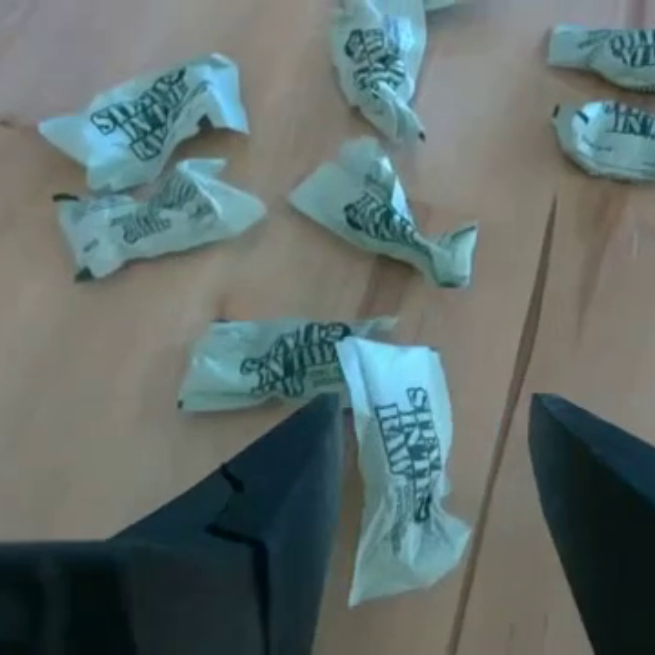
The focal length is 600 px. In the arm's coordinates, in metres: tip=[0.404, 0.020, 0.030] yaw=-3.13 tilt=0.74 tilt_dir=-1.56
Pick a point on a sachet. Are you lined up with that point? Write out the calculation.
Sachet: pixel (401, 463)
Where the gripper would land if lowered straight down: (439, 449)
Gap right in the image: about -0.008 m
Gap up in the image: about -0.003 m
Image right, in the arm's axes = (cos(yaw), sin(yaw)) = (cos(-3.13), sin(-3.13)) = (-1.000, -0.012)
Image up, in the arm's axes = (-sin(yaw), cos(yaw)) = (0.012, -1.000)
Move = gap right * image right + gap up * image up = -0.008 * (-1.000, -0.012) + (-0.003) * (0.012, -1.000) = (0.008, 0.003) m
Goal = tip + move = (0.404, 0.020) + (0.008, 0.003) = (0.412, 0.023) m
Distance to move = sqrt(0.008^2 + 0.003^2) = 0.009 m
Lined up (within 0.02 m)? 0.009 < 0.02, so yes
